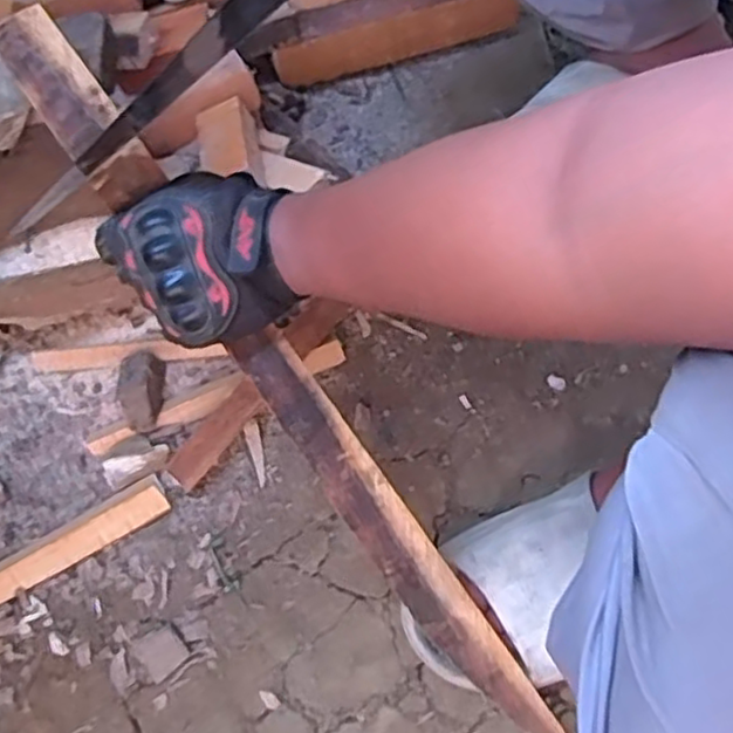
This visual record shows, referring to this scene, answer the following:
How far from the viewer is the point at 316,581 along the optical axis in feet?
2.09

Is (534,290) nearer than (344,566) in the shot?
Yes

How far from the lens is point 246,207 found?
47.3 centimetres

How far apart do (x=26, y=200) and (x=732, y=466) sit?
0.54m

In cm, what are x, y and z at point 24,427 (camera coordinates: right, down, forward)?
(-29.1, 5.1, 68.1)

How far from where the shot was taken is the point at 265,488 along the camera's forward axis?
2.160 ft

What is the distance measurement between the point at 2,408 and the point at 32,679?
0.22 meters

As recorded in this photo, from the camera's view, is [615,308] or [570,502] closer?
[615,308]

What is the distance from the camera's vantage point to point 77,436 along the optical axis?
678 millimetres

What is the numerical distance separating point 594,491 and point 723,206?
39.6cm

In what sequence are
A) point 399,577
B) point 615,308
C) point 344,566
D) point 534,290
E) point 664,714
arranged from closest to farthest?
point 664,714, point 615,308, point 534,290, point 399,577, point 344,566

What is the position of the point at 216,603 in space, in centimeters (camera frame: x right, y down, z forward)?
(-11.7, 18.3, 63.2)

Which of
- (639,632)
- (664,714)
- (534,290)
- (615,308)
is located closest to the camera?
(664,714)

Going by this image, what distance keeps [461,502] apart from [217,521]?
0.20 metres

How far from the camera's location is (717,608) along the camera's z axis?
6.53 inches

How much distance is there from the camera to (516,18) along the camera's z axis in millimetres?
753

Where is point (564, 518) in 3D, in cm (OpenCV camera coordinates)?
(13.9, 10.5, 56.2)

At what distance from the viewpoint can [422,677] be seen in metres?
0.61

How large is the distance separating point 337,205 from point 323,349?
285mm

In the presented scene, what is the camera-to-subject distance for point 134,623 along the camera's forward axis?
2.065 feet

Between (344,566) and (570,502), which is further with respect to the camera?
(344,566)

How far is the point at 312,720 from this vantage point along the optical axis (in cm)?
60.5

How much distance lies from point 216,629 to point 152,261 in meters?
0.31
